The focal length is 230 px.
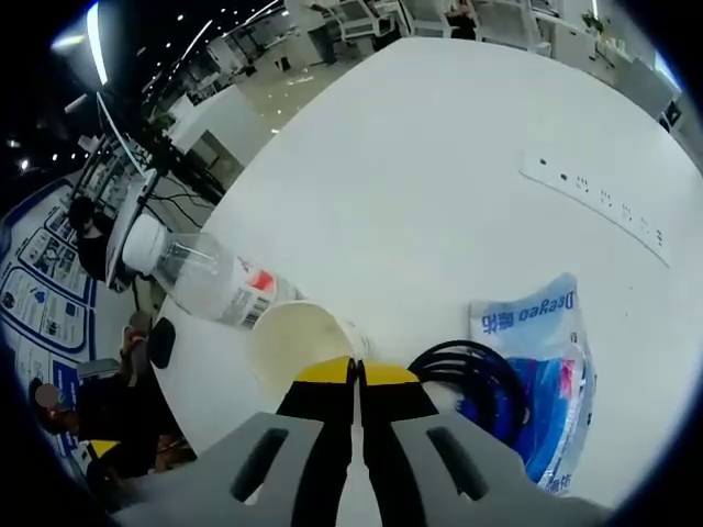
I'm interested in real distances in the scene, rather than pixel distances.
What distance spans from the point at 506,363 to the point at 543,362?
28mm

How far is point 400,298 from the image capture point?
0.207m

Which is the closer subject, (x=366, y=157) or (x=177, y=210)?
(x=366, y=157)

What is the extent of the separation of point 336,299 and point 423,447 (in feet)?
0.614

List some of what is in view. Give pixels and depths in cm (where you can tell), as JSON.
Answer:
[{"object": "table", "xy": [439, 143], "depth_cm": 26.4}, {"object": "coil", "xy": [472, 379], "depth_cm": 13.6}, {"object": "cup", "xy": [291, 346], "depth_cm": 14.6}, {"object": "bottle", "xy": [209, 283], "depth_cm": 12.8}, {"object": "bag", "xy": [544, 351], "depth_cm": 13.3}, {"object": "white power strip", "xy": [599, 203]}]

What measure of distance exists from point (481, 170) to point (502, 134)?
88 millimetres

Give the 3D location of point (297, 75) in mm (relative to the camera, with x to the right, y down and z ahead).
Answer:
(-985, -3078, 2881)

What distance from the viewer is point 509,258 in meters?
0.183

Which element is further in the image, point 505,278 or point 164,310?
point 164,310

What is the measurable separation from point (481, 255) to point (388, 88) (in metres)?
0.380

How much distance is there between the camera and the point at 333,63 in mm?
2523

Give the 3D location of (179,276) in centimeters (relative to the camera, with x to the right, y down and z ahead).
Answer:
(-10.8, 1.0, 11.2)

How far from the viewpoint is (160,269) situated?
0.101 meters

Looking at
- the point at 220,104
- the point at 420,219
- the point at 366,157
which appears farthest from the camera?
the point at 220,104

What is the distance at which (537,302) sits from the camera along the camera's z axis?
13.7cm

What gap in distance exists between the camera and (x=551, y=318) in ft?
0.442

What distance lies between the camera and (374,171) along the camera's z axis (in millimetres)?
279

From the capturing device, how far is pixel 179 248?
11.0 cm
